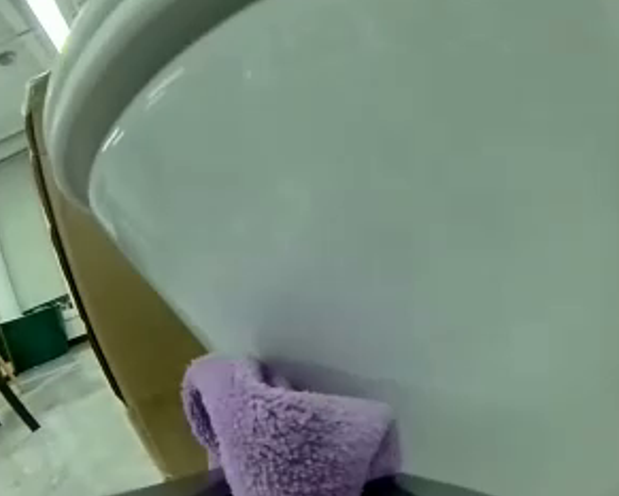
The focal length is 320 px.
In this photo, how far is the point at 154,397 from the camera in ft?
1.168

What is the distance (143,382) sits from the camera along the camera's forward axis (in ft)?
1.160

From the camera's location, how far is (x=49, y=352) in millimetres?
2764

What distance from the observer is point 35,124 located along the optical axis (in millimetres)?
332

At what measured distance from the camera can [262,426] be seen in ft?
0.229

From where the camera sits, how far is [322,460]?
0.069m

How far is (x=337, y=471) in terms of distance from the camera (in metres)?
0.070

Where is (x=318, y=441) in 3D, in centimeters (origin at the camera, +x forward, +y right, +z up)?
(7.1, 0.2, -4.8)

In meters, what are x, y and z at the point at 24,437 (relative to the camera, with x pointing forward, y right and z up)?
(0.823, -1.083, -0.655)

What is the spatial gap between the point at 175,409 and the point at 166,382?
0.041m

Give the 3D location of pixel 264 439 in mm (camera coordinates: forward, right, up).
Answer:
(69, -11, -46)

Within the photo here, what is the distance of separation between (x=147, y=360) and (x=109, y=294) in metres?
0.094

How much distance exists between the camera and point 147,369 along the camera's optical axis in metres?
0.356

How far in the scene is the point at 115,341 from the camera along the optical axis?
348 mm
